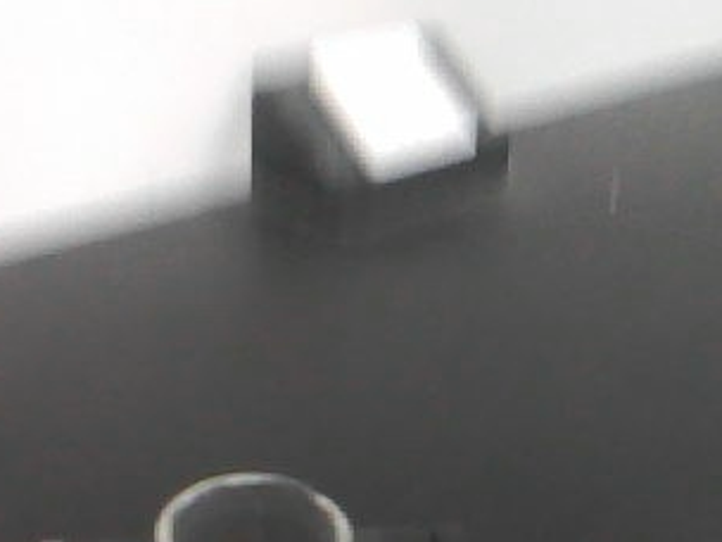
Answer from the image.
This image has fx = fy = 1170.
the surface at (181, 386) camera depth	53.1 centimetres
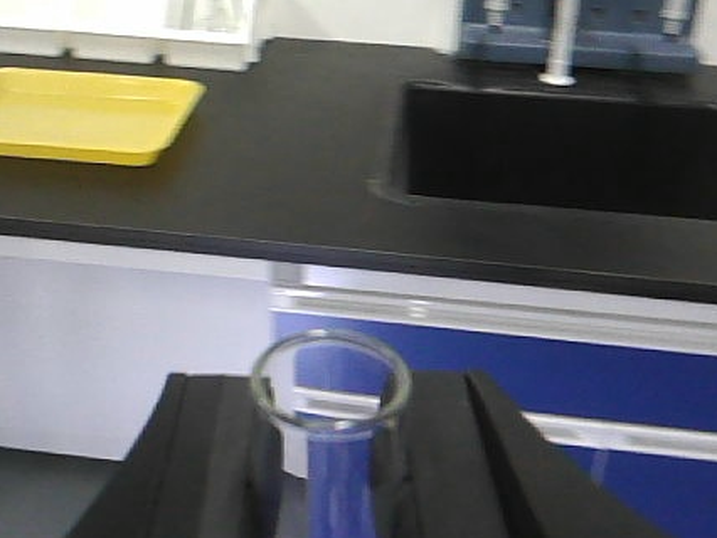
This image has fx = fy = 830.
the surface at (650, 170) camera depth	132.9 centimetres
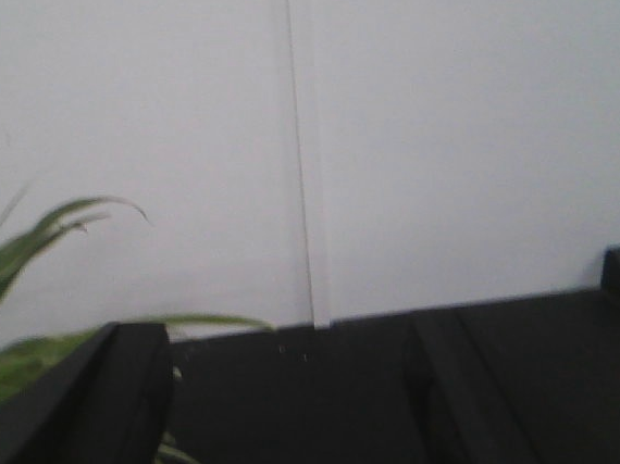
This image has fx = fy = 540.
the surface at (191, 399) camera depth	66.9 centimetres
